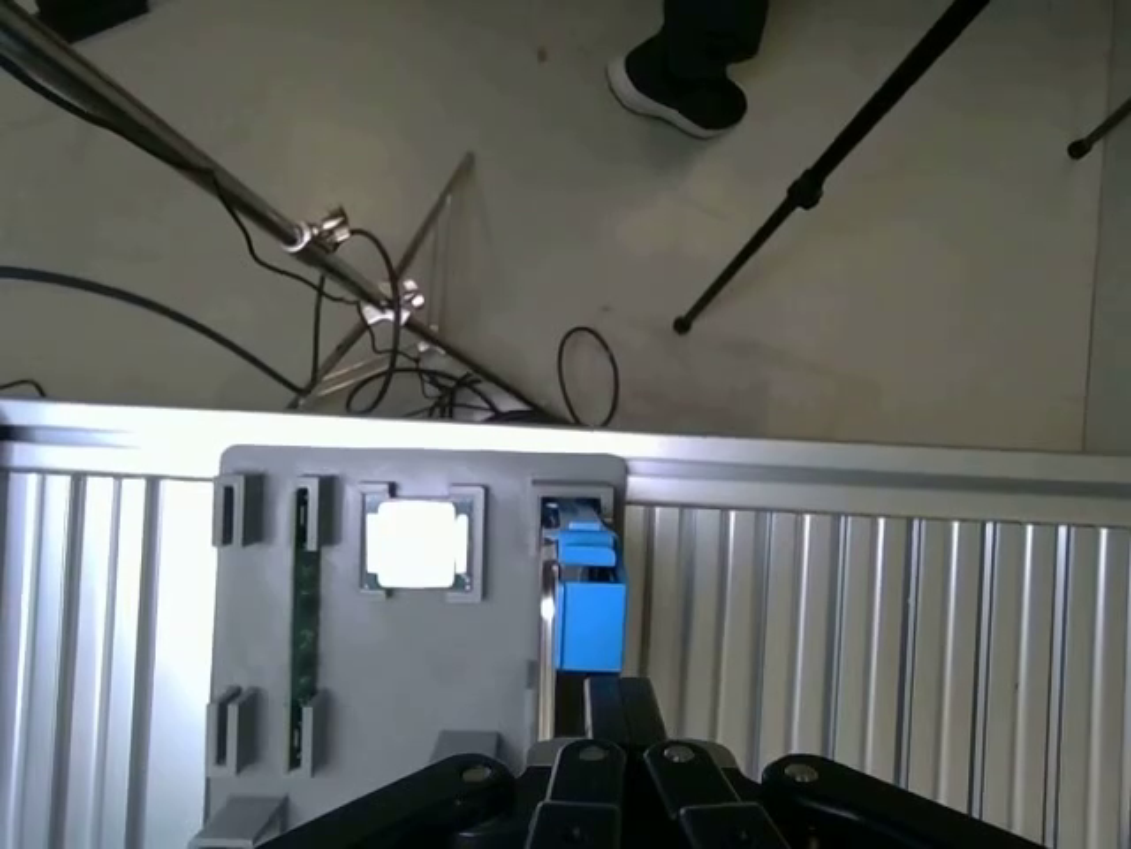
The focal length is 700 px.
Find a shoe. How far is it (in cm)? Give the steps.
Location: (700, 107)
Edges: (613, 60), (736, 123)
Apparent span = √((736 - 613)² + (123 - 60)²) = 138 px
Actual span ≈ 23.9 cm
Depth = focal length × actual span / apparent span = 700 × 23.9 / 138 = 121.2 cm
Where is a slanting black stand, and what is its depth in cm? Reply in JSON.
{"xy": [806, 190], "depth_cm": 75.2}
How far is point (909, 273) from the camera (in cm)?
122.0
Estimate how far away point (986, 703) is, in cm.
36.4
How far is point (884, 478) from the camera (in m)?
0.366
